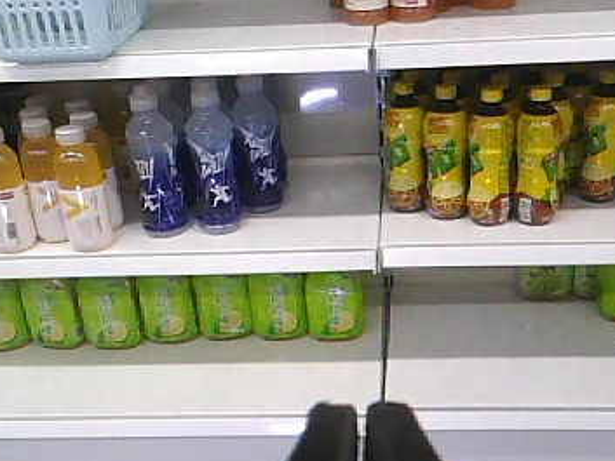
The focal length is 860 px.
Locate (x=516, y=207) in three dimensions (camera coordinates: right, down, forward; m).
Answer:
(0.314, -0.034, 1.279)

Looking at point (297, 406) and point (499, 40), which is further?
point (297, 406)

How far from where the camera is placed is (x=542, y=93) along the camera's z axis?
1207mm

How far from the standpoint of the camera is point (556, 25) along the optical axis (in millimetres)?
1156

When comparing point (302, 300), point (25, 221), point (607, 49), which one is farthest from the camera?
point (302, 300)

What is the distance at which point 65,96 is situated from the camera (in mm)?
1385

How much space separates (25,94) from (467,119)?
2.283ft

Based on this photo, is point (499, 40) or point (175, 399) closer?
point (499, 40)

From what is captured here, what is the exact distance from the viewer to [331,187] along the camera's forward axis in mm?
1481

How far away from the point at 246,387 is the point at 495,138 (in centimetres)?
56.8

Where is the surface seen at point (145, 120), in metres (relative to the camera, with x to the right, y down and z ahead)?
(-0.237, -0.161, 1.286)

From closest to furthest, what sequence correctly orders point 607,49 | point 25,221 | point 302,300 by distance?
1. point 607,49
2. point 25,221
3. point 302,300

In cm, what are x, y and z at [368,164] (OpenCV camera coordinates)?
(11.0, -11.9, 155.0)

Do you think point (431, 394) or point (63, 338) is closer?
point (431, 394)

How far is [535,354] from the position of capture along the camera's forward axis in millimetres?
1417

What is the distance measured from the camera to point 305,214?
1392 millimetres

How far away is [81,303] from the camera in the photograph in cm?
151.1

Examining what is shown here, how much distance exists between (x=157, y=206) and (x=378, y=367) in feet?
1.471

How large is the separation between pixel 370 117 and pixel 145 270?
50.3cm

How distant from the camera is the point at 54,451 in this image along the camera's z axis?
1.423 metres

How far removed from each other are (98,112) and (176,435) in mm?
526

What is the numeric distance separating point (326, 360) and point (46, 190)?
525mm

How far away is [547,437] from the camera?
4.313ft
